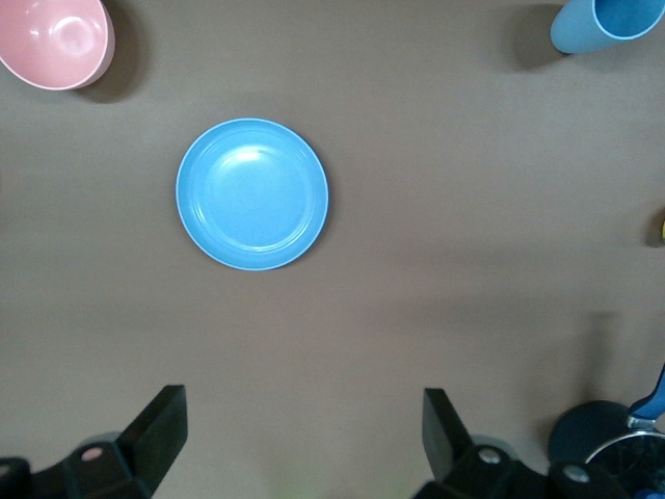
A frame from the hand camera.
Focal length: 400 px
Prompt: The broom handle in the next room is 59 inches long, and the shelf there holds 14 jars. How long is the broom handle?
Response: 59 inches

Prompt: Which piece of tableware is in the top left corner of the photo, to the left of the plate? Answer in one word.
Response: Bowl

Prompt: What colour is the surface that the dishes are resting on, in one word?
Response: Grey

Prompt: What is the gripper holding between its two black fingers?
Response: Nothing

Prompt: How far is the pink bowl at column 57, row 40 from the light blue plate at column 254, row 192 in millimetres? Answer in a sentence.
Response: distance from the pink bowl at column 57, row 40 to the light blue plate at column 254, row 192 is roughly 302 mm

